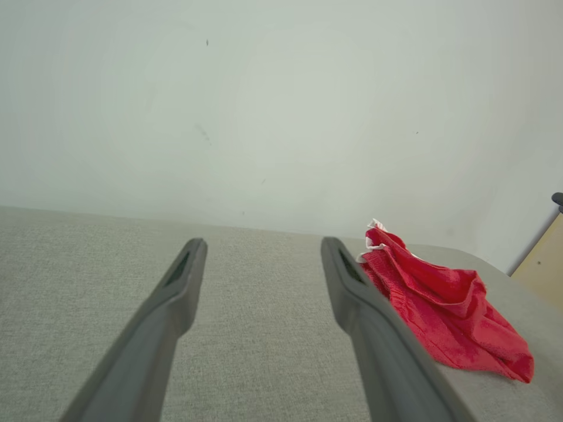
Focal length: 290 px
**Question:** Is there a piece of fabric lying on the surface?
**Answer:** Yes, a piece of fabric is lying on the surface.

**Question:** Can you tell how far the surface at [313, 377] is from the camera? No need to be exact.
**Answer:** 222 millimeters

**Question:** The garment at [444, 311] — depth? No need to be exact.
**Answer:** 304 millimeters

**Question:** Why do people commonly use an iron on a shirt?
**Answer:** People iron a shirt to remove its wrinkles and make it look neat.

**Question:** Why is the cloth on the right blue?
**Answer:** It is red, not blue.

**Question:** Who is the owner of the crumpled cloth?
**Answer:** The photo does not show who owns the cloth, so I cannot tell.

